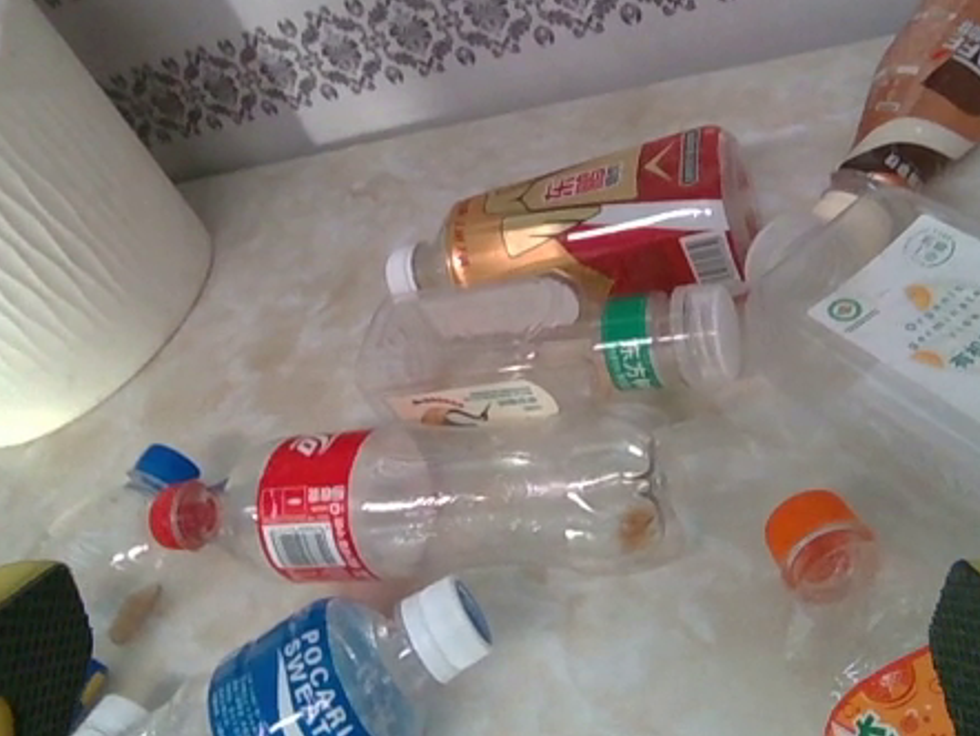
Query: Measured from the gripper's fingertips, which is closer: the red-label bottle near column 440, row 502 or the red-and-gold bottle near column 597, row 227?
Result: red-label bottle
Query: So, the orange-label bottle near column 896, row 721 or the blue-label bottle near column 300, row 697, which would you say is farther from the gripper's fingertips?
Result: blue-label bottle
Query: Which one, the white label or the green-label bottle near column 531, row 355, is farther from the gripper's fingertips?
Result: green-label bottle
